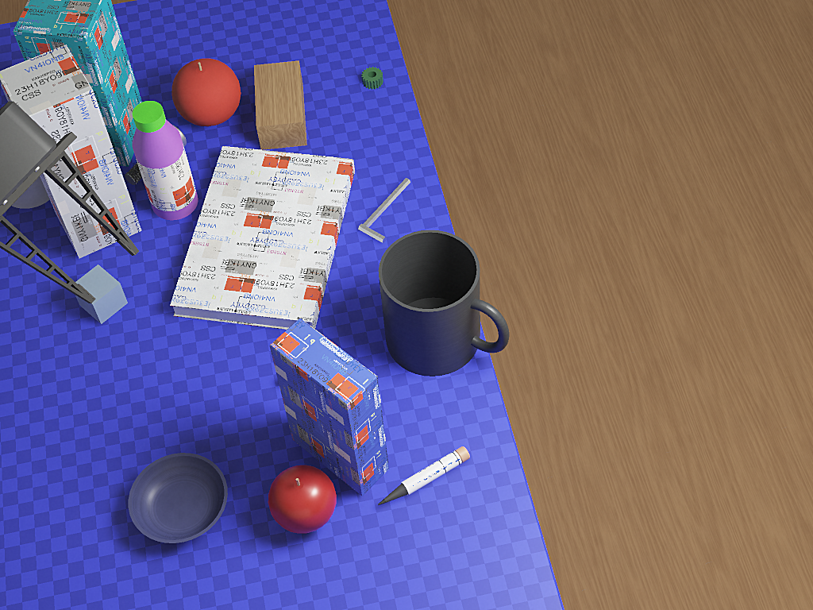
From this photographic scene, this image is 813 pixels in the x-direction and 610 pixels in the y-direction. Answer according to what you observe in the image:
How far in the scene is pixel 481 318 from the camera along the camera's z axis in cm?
221.8

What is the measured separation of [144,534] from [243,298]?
26.1cm

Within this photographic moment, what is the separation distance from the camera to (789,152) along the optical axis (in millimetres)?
2393

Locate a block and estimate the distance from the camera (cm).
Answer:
(103, 293), 128.4 cm

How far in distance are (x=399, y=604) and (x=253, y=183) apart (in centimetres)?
48.3

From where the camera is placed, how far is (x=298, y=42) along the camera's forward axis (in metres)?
1.52

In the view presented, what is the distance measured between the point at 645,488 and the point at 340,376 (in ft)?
3.51

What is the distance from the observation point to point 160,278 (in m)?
1.33

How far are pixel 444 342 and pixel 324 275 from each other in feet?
0.54

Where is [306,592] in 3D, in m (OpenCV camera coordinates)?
(-0.087, 0.249, 1.135)

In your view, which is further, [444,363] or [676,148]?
[676,148]

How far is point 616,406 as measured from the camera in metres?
2.11

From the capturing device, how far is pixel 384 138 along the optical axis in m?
1.43

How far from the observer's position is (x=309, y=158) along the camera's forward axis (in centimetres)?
139.1

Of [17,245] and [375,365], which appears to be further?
[17,245]

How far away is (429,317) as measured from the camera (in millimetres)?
1170

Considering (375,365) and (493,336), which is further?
(493,336)

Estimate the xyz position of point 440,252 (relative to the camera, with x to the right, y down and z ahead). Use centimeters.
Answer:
(3.2, -5.0, 123.7)

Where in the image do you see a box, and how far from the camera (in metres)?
(78,112), 1.209 metres
